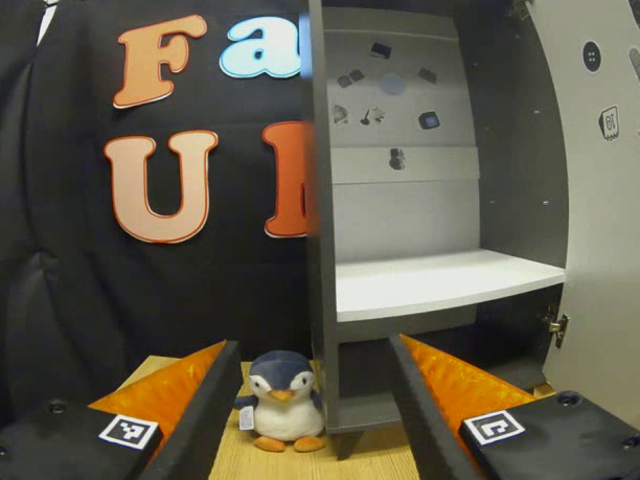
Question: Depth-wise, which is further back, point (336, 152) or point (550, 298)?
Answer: Point (336, 152).

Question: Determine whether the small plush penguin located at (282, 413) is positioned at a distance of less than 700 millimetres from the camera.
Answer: Yes.

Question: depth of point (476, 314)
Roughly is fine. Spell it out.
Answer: Six hundred fifty-four millimetres.

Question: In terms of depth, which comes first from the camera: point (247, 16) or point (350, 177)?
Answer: Point (350, 177).

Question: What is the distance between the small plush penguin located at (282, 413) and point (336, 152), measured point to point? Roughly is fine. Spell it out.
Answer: Five hundred thirty-six millimetres.

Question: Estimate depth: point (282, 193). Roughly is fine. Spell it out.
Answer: Seven hundred eighty-six millimetres.

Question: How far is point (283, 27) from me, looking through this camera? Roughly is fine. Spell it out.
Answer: Seven hundred sixty-four millimetres.

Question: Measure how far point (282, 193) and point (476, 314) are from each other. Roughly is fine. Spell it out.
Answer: Five hundred forty-three millimetres.

